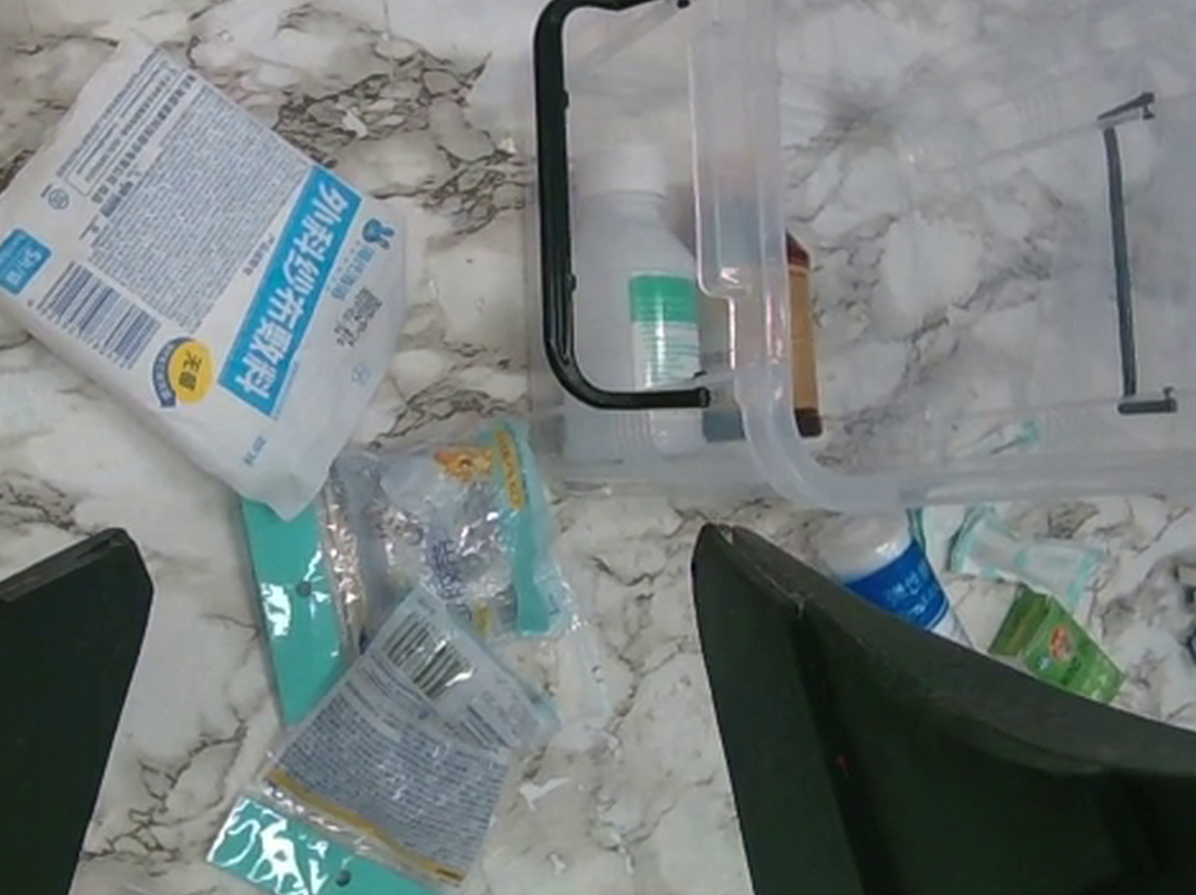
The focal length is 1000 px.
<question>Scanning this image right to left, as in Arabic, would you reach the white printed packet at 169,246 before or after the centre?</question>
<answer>After</answer>
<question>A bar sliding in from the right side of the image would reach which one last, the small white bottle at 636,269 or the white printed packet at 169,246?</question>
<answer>The white printed packet</answer>
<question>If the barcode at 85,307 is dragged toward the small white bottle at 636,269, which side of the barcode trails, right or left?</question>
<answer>Left</answer>
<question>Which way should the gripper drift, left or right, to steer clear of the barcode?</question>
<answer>Right</answer>
